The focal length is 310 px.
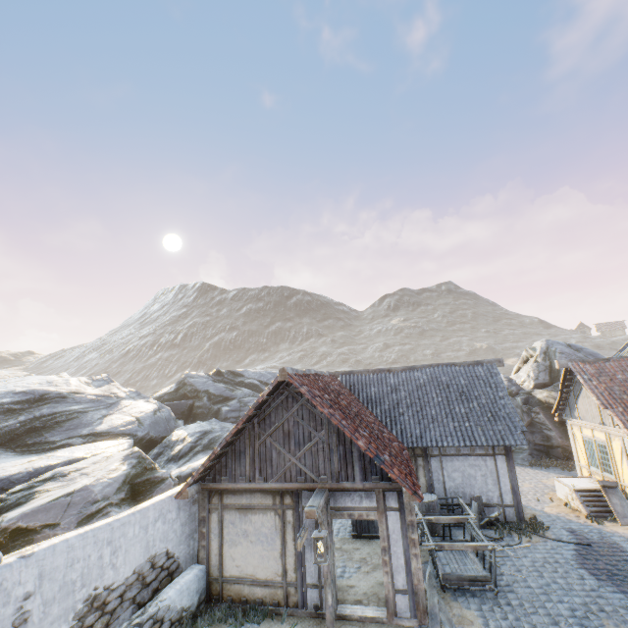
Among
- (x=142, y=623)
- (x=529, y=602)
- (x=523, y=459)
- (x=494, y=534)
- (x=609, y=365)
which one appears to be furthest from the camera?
(x=523, y=459)

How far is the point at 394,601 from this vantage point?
24.4 feet

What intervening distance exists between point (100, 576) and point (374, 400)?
34.2 ft

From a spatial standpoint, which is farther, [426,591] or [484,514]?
[484,514]

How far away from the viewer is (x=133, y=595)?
7.09 m

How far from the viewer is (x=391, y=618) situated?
7363 millimetres

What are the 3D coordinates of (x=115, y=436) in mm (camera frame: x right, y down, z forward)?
(-10619, 6529, 16781)

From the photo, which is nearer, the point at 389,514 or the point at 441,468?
the point at 389,514

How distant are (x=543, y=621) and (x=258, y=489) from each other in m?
7.23

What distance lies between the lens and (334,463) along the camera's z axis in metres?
8.09

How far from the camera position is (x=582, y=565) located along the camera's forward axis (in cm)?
903

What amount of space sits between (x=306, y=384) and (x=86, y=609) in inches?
247

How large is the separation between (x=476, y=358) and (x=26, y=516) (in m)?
77.1

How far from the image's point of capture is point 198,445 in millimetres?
18547

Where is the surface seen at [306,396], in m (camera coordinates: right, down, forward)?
(-0.19, 2.08, 7.89)

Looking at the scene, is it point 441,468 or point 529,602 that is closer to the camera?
point 529,602

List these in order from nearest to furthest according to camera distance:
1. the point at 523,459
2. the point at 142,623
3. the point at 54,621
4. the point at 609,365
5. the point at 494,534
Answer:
the point at 54,621 < the point at 142,623 < the point at 494,534 < the point at 609,365 < the point at 523,459

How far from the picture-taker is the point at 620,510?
38.1 ft

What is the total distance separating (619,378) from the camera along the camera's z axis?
43.3ft

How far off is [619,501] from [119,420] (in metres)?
24.0

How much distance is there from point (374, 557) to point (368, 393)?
6.00 metres

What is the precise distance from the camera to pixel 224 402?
25.8m

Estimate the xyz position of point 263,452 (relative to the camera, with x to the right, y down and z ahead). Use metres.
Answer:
(-1.37, 3.77, 8.52)
